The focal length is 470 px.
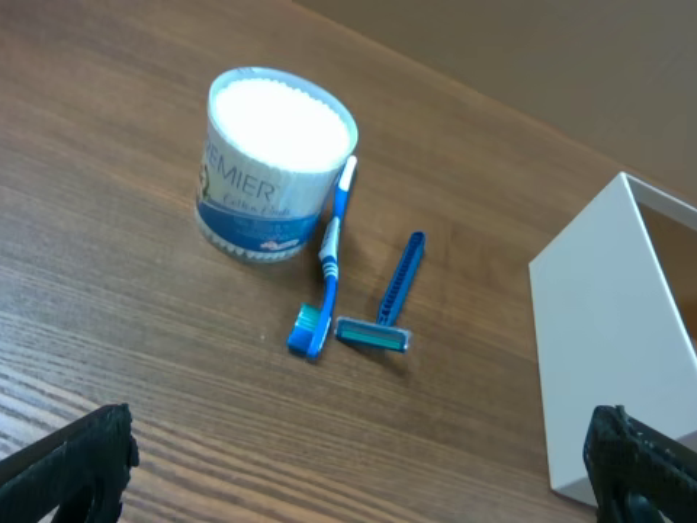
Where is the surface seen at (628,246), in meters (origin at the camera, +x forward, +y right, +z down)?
(0.277, 0.168, -0.009)

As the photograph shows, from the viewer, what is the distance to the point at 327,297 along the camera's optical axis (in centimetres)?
27.3

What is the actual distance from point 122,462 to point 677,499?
97 millimetres

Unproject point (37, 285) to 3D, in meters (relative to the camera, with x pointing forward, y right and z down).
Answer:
(0.229, -0.149, 0.011)

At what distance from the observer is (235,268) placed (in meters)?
0.276

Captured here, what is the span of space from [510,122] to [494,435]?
39.5 cm

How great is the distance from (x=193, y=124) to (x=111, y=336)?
0.180m

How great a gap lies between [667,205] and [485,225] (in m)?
0.130

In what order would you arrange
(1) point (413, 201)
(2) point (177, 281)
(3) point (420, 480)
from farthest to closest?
(1) point (413, 201) > (2) point (177, 281) > (3) point (420, 480)

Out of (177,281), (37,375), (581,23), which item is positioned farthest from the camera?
(581,23)

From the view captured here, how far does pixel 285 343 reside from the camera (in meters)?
0.256

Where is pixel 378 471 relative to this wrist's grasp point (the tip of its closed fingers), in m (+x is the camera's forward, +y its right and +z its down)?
(0.133, 0.012, 0.068)

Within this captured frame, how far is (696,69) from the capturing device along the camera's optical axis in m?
0.512

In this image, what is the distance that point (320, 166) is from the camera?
0.246 metres

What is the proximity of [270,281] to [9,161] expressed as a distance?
16.0 cm

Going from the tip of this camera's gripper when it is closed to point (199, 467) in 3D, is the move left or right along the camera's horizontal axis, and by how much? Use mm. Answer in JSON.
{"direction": "left", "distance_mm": 66}

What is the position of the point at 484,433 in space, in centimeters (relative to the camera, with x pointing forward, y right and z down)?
(26.2, 7.7, 9.7)

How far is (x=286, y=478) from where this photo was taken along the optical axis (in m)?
0.212

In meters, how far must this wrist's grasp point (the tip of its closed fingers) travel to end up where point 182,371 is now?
0.156

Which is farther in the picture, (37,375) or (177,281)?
(177,281)

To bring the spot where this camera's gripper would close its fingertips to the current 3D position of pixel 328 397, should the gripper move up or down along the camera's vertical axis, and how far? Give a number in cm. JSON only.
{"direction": "down", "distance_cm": 3.6}

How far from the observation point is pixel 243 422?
222 millimetres

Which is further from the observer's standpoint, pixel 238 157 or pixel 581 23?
pixel 581 23

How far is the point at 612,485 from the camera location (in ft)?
0.275

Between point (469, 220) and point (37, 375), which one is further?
point (469, 220)

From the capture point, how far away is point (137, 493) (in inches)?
7.44

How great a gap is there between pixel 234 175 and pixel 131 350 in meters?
0.098
